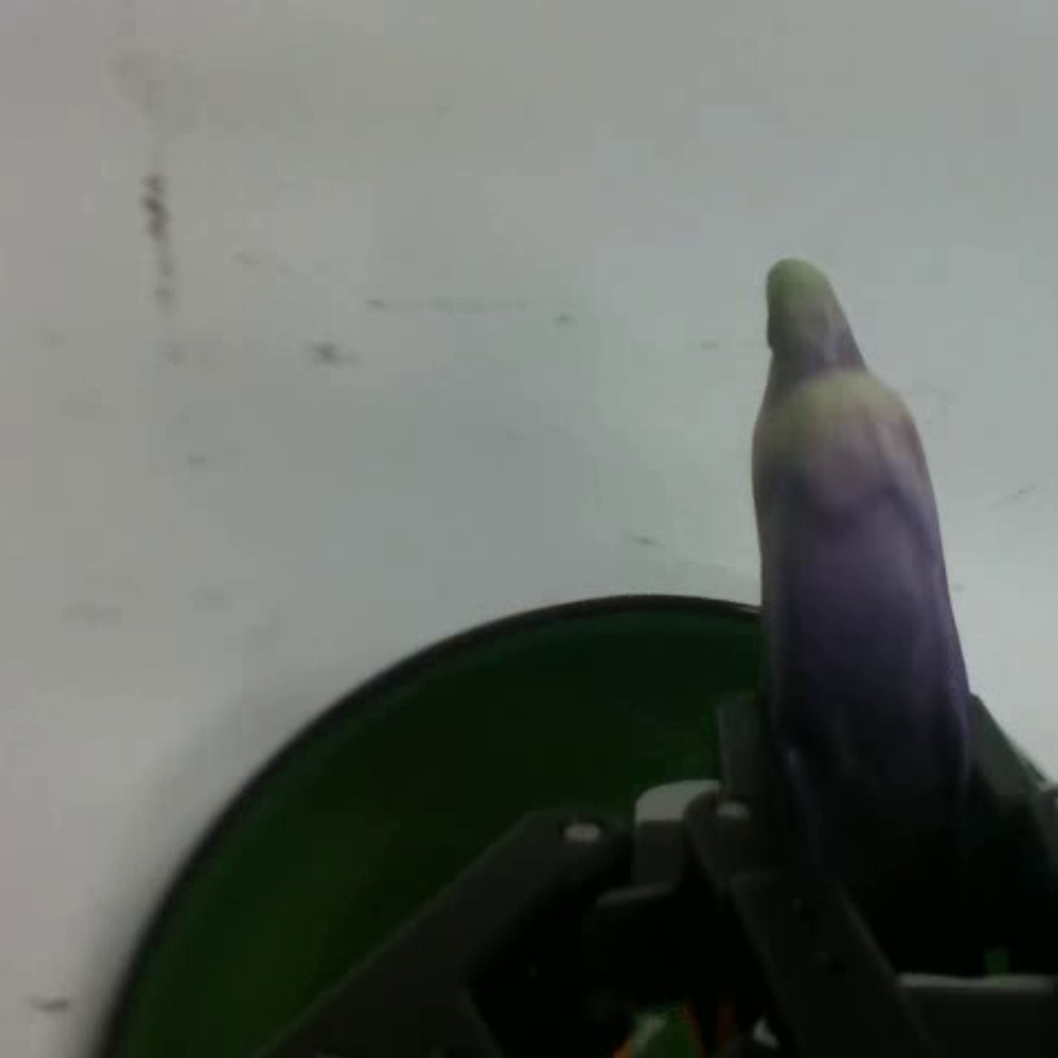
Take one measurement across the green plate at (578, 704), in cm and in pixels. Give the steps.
Actual size ~ 15.3 cm
Edges: (126, 980), (742, 606)
Size in pixels = sqrt((742 - 126)**2 + (980 - 606)**2) = 721 px
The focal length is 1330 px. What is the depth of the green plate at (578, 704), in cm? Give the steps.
Distance = focal length * actual size / size in pixels = 1330 * 15.3 / 721 = 28.2 cm
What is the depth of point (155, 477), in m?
0.33
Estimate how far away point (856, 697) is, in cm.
15.1
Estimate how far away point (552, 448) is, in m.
0.34
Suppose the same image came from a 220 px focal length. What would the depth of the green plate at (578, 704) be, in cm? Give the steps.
Distance = focal length * actual size / size in pixels = 220 * 15.3 / 721 = 4.7 cm
